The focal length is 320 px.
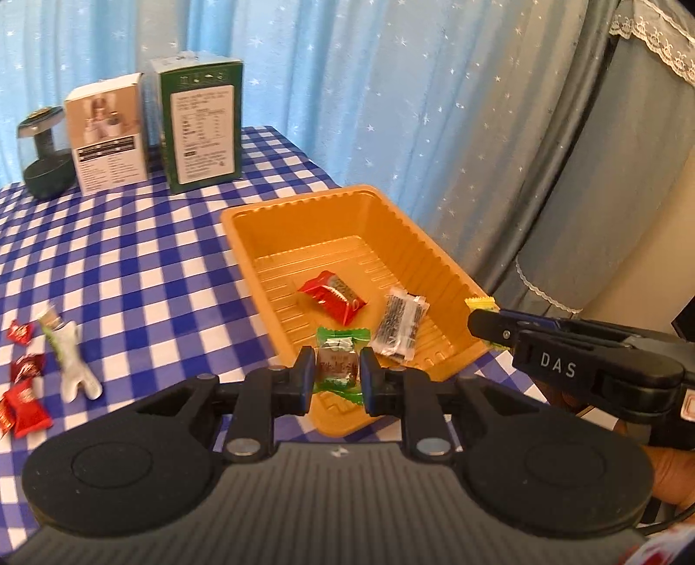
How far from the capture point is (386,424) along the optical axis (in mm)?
270

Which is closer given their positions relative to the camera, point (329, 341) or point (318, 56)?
point (329, 341)

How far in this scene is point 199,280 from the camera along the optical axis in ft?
1.17

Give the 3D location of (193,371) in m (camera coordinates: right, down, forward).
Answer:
(-0.138, 0.091, 0.276)

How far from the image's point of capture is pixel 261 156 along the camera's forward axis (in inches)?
23.39

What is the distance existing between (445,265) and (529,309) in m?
1.00

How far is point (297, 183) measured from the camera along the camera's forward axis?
0.53 m

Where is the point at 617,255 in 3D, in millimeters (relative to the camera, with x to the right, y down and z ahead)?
(948, -68, 799)

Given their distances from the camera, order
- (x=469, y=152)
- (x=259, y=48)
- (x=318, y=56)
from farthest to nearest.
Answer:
(x=469, y=152)
(x=318, y=56)
(x=259, y=48)

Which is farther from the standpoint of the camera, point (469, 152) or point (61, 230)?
point (469, 152)

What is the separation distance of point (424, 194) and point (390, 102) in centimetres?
41.2

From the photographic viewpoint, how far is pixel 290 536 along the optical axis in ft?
0.12

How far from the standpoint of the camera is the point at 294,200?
0.38 metres

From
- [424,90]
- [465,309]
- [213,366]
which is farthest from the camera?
[424,90]

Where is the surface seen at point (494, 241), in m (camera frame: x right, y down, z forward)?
(0.650, -0.141, 1.242)

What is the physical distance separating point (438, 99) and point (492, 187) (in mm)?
416

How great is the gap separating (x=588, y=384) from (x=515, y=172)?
1.10 meters

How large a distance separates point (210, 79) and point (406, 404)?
0.47 metres

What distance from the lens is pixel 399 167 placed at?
3.017ft

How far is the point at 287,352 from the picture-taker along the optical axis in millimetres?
240

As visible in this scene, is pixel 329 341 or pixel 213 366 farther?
pixel 213 366

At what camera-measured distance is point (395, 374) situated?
102 mm

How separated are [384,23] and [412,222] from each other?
59.8 cm
